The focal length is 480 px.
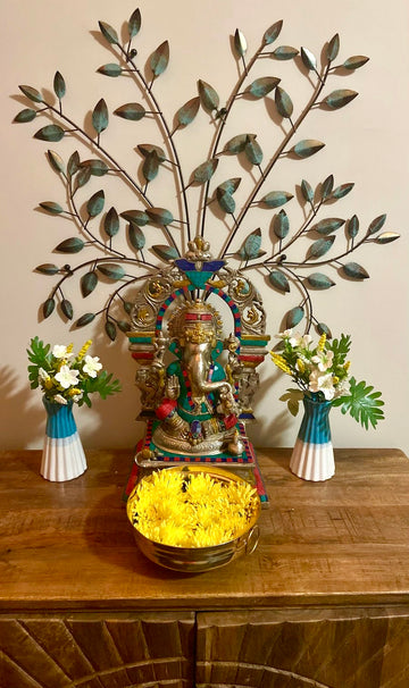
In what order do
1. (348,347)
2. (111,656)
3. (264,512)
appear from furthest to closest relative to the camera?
(348,347) > (264,512) > (111,656)

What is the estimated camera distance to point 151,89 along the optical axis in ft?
3.71

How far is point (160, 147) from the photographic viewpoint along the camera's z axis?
1.16 metres

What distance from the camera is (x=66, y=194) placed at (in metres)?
1.19

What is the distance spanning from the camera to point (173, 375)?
44.6 inches

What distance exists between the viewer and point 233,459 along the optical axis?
3.67 ft

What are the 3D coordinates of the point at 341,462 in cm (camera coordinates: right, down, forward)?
(36, 31, 125)

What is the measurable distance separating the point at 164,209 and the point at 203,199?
0.10m

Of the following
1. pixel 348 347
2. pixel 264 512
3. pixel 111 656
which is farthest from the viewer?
pixel 348 347

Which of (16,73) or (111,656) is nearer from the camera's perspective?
(111,656)

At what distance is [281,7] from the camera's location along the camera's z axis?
3.58 feet

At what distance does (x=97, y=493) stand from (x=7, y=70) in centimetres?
100

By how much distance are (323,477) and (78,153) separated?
38.5 inches

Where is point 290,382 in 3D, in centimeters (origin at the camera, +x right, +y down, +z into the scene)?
(24, 11, 133)

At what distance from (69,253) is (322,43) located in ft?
2.55

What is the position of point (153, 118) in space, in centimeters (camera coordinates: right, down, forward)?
(-12, -54, 115)

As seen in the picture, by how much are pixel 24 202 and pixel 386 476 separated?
113 centimetres

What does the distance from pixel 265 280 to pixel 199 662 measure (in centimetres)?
85

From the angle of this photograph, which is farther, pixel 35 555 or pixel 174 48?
pixel 174 48

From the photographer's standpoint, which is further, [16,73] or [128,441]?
[128,441]

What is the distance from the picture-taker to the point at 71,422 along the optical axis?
115 cm

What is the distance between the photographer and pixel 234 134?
45.6 inches

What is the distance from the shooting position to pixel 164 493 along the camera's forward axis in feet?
3.23
